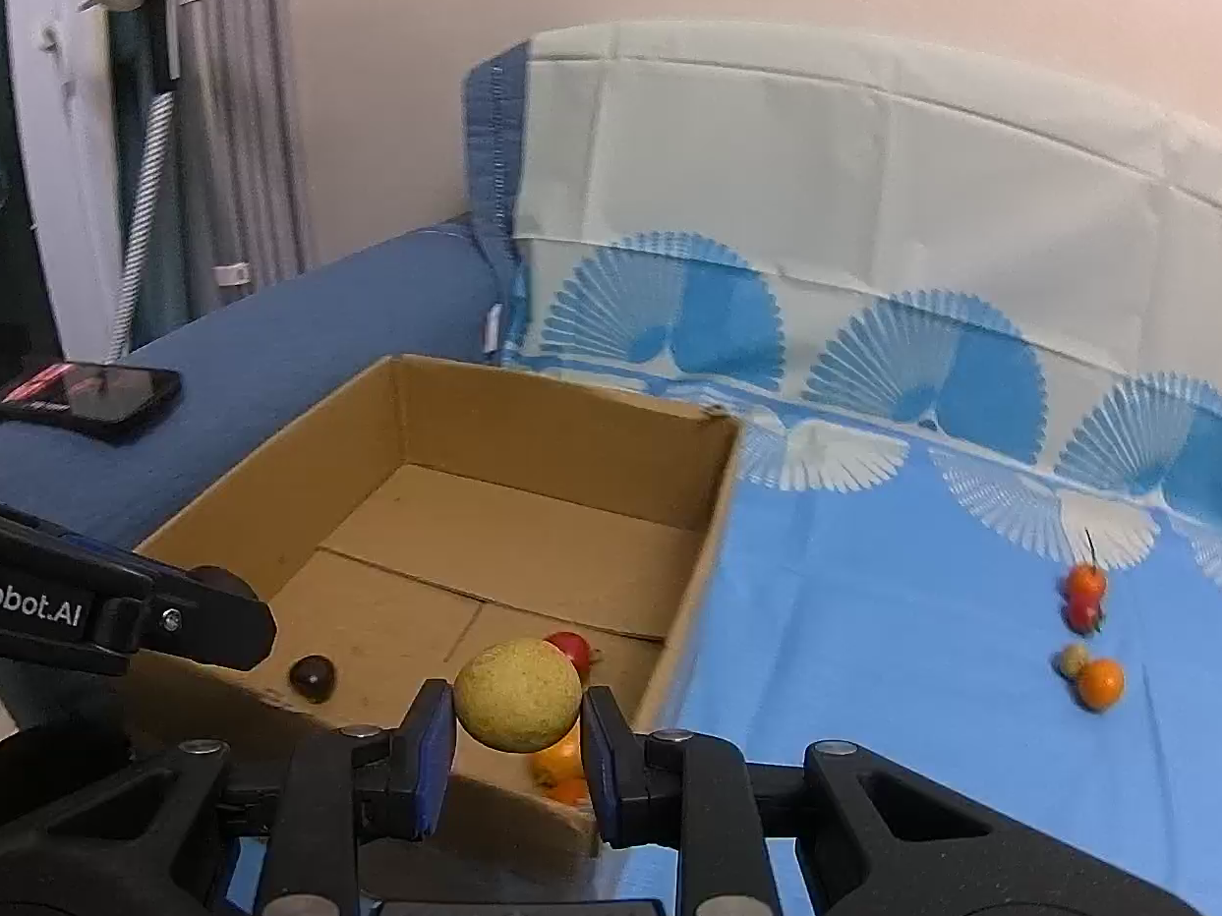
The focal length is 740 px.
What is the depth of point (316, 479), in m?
0.506
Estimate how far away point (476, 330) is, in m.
0.752
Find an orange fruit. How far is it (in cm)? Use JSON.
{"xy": [1102, 683], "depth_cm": 38.8}
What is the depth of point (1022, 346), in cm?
59.9
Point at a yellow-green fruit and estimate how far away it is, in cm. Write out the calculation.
Pixel: (517, 696)
Opposite edges: (517, 640), (517, 752)
Apparent size = 752 - 640 = 112 px
Actual size ~ 2.2 cm
Distance = focal length * actual size / apparent size = 740 * 2.2 / 112 = 14.5 cm
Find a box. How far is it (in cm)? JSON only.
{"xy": [440, 510], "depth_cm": 56.4}
